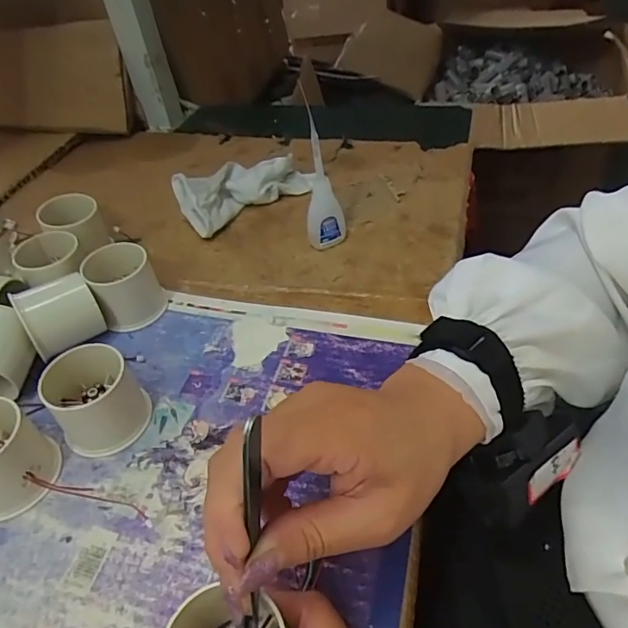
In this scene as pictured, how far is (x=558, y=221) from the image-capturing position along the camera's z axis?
1.145 feet

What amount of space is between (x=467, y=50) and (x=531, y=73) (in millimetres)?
264

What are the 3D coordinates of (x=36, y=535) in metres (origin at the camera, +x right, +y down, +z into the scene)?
(-0.159, 0.127, 0.279)

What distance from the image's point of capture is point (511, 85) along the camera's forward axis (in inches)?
57.95

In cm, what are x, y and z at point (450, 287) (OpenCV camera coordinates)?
(8.9, -1.8, 31.8)

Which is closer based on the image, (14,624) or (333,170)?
(14,624)

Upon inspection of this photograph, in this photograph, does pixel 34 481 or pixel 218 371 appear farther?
pixel 218 371

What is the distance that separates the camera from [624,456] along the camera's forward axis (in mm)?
240

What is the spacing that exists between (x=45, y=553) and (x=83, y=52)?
0.589 meters

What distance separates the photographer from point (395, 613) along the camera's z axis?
0.781ft

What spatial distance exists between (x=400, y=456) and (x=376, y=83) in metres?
1.186

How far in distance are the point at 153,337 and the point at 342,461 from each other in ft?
0.811

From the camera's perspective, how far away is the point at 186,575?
0.258 metres

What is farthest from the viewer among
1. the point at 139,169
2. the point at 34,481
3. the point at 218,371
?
the point at 139,169

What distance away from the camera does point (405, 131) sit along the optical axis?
0.617m

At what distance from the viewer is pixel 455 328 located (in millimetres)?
276

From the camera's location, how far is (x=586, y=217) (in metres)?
0.322

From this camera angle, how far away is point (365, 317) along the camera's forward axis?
14.84 inches

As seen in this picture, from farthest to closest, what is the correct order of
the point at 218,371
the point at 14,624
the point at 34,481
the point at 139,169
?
the point at 139,169 → the point at 218,371 → the point at 34,481 → the point at 14,624

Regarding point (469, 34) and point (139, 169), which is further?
point (469, 34)

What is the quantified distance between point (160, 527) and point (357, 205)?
346 millimetres

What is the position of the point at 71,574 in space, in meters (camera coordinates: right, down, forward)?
(-0.131, 0.140, 0.262)

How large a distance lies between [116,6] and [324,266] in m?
0.424
